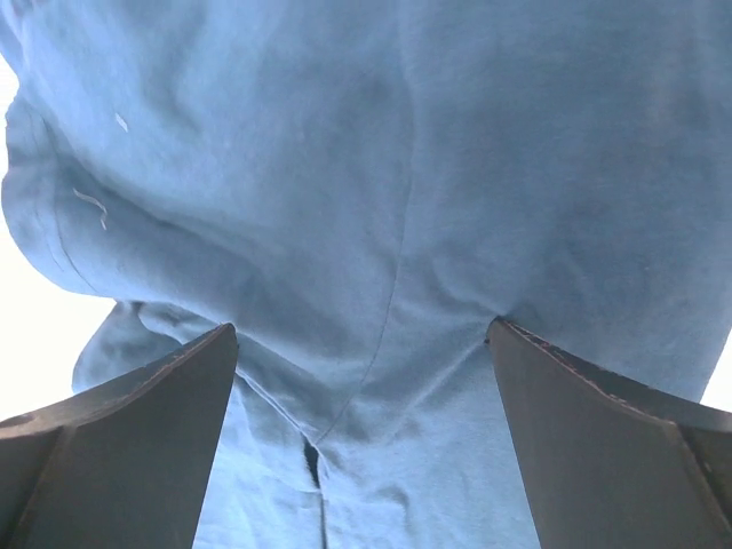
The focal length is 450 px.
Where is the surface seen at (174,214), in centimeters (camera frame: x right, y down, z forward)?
(-7.8, -2.7, 17.9)

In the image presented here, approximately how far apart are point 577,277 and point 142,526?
12.4cm

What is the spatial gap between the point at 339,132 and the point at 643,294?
102mm

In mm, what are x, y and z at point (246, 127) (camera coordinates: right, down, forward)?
(-41, -52, 152)

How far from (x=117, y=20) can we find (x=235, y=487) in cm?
22.2

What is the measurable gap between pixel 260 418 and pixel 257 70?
0.136m

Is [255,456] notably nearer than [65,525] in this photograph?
No

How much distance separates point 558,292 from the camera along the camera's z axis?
0.131 metres

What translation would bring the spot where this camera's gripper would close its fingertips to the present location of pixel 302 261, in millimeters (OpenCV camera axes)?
(-23, -25, 16)

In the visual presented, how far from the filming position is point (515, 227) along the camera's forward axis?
13.2 cm

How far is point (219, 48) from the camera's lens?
0.145m

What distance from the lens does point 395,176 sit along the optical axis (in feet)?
0.456

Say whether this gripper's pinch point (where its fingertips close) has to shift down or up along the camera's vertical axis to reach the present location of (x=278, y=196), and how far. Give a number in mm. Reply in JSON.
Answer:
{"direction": "up", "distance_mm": 48}

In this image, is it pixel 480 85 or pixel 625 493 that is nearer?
pixel 625 493

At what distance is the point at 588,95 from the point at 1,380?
1.345 ft

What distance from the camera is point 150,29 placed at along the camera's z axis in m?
0.150

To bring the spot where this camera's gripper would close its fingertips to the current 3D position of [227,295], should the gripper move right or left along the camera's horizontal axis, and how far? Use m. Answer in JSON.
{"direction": "left", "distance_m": 0.054}

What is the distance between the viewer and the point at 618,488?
7.6 cm

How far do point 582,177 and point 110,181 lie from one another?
18.1 centimetres

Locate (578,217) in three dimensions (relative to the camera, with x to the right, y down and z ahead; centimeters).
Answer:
(6.0, -1.8, 12.7)

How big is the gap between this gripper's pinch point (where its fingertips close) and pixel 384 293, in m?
0.016

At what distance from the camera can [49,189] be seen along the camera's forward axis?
7.63 inches

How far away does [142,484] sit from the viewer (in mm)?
87

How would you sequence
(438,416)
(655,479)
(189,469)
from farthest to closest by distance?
1. (438,416)
2. (189,469)
3. (655,479)

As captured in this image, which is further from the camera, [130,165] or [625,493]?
[130,165]

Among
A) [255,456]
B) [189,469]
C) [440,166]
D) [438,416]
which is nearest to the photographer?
[189,469]

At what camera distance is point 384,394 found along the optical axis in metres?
0.169
